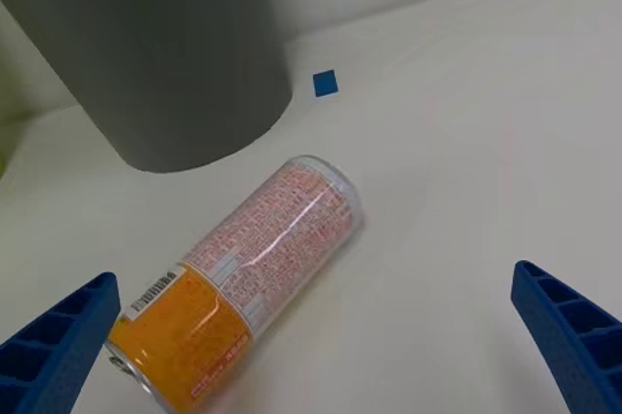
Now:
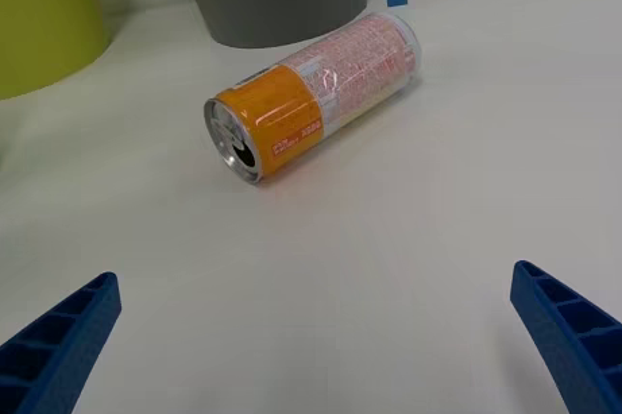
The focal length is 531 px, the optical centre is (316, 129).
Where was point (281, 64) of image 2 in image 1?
[189, 265]
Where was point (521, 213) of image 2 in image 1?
out of view
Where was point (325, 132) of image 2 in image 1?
[256, 338]
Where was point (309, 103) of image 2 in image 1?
[230, 317]
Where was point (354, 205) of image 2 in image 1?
out of view
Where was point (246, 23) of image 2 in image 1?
[155, 149]
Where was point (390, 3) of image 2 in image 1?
[319, 91]
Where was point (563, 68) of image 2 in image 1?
[521, 187]
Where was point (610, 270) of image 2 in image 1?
out of view
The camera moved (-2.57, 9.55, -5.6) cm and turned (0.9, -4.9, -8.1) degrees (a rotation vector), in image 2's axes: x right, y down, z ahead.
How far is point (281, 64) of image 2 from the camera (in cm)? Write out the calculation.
Match in image 1: (189, 265)
Lens distortion: small
Corrected for the turn = (189, 265) rotated by (-0.9, 4.9, 8.1) degrees = (218, 256)
Shift in y = 256 - 64 = 192 px
Pixels from centre = 256 - 129 = 127 px
Depth = (focal length * move down - pixels from centre * move ahead) / shift = (531 * 9.55 - 127 * (-5.6)) / 192 = (5071.05 - (-711.2)) / 192 = 5782.25 / 192 = 30.1 cm
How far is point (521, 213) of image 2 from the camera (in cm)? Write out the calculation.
Match in image 1: out of view, so can't triangulate
Depth ~ 24.4 cm
